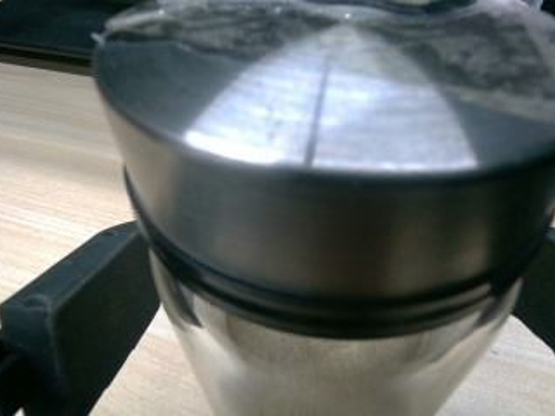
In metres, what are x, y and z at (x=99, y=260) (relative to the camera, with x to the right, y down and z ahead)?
(-0.031, 0.009, 0.067)

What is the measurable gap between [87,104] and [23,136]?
0.140ft

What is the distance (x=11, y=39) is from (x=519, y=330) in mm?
365

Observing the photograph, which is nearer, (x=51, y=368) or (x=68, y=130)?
(x=51, y=368)

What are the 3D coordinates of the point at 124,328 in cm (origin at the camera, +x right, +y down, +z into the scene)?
(-2.9, 2.3, 7.3)

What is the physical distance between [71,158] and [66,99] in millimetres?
68

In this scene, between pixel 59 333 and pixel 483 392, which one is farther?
pixel 483 392

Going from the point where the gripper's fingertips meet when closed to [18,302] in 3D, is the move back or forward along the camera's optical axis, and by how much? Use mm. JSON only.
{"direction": "back", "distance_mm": 55}

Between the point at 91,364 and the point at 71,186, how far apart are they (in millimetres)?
156

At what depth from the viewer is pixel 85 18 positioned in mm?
319

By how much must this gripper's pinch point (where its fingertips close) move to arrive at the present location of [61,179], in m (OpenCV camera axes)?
(-0.126, -0.021, 0.088)

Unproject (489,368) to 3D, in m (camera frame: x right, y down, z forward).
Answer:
(0.076, 0.057, 0.130)

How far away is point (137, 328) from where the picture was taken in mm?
78

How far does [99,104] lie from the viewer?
25.0 cm

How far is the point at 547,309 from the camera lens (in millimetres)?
75

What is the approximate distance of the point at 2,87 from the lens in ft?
0.88

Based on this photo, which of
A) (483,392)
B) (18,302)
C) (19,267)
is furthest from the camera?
(19,267)

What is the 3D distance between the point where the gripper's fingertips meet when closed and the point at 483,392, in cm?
8.0

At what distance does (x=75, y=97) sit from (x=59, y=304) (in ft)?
0.79

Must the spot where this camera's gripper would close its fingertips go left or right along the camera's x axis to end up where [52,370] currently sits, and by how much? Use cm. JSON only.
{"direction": "left", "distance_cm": 4.9}

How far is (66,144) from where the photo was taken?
0.725 ft

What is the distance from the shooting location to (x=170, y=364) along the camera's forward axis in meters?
0.13

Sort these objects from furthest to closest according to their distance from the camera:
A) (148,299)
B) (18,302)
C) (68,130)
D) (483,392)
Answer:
(68,130)
(483,392)
(148,299)
(18,302)

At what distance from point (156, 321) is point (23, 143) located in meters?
0.15

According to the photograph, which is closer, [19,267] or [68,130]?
[19,267]

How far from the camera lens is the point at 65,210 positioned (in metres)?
0.18

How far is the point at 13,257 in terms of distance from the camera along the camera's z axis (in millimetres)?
165
